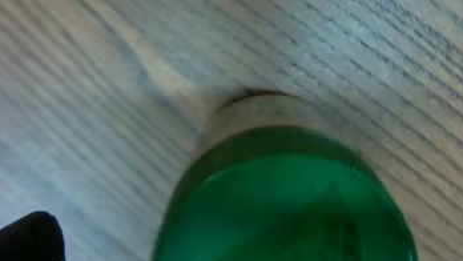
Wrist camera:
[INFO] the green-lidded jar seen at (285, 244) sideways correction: right: 0.3 cm
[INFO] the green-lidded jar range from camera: 10.0 cm
